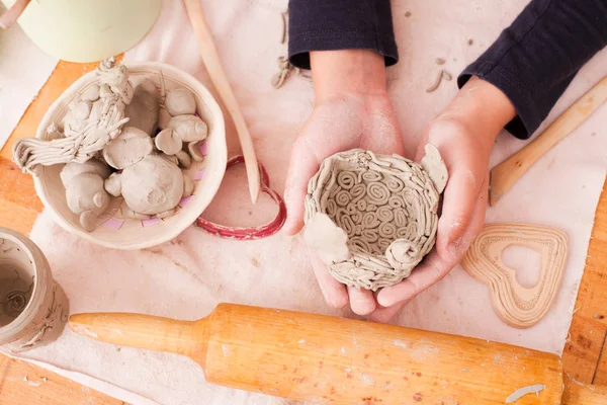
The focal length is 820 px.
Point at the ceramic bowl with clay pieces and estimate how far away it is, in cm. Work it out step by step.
Position in the image: (198, 171)
Edge pixels: (65, 228), (217, 104)
Span in the image = √((217 − 65)² + (228 − 104)²) = 196 px
Physical span ≈ 13.5 cm
Distance from the camera = focal length × physical span / span in the image = 820 × 13.5 / 196 = 56.5 cm
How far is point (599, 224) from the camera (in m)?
0.58
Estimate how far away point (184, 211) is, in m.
0.56
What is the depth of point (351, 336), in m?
0.51
